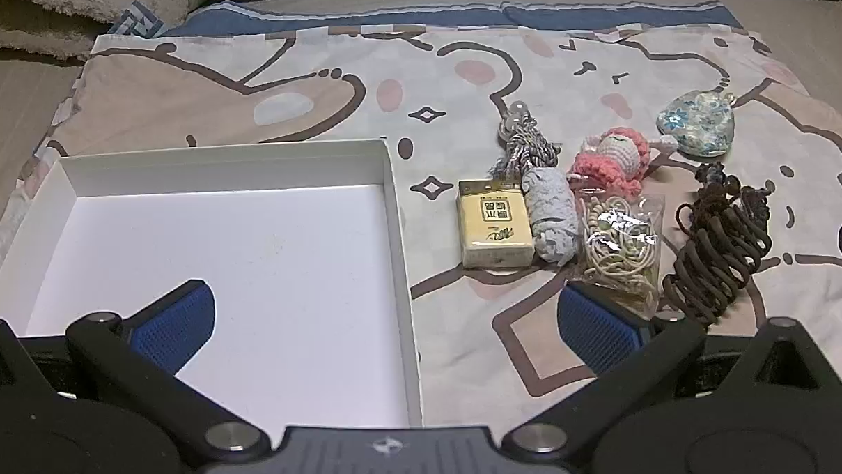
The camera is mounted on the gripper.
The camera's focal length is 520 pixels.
### Turning the photo upside down by flipping it top to bottom, on which side would the grey roll appear, left or right?
Right.

### If my eyes are on the floral pouch and I'm where the camera is, should I glance left or right to spot the yellow pack?
Left.

### If the robot visits the yellow pack first and then the floral pouch, which way does it travel between them, right or left?
Right.

### If this photo were printed on thin paper and viewed from the back against a light, which side would the pink crochet doll be on, left or right?
Left.

